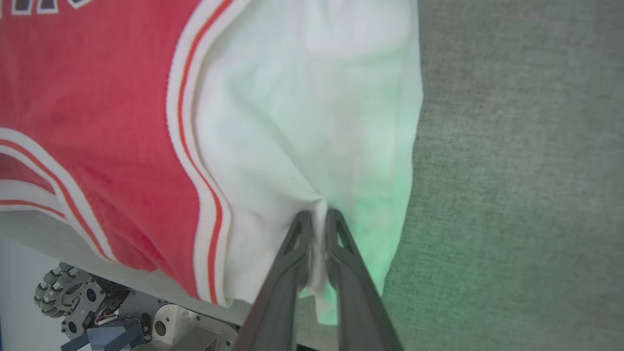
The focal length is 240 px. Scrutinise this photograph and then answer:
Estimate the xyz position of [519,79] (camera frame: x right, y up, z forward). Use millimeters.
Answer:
(73, 34, 81)

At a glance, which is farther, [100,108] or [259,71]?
[100,108]

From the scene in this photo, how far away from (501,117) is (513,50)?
23 millimetres

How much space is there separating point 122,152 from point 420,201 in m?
0.154

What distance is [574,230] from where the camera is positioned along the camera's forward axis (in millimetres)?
85

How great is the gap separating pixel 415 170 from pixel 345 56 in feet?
0.172

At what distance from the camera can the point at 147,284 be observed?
6.24 inches

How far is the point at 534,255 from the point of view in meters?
0.090

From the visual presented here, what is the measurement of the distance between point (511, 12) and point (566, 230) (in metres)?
0.082

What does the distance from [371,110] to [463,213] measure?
0.055 metres

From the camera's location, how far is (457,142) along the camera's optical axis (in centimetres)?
9.0

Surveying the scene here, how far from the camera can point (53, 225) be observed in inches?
6.63

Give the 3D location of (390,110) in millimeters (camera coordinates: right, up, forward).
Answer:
(32, 26, 95)

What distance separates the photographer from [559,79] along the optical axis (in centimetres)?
7.8

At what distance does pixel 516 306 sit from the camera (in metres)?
0.096

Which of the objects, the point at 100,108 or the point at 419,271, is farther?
the point at 100,108

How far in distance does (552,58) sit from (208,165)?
0.470 feet

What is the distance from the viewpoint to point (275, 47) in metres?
0.098

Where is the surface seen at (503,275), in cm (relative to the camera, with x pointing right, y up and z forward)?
(7.9, -4.1, 9.5)

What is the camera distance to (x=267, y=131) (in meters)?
0.109
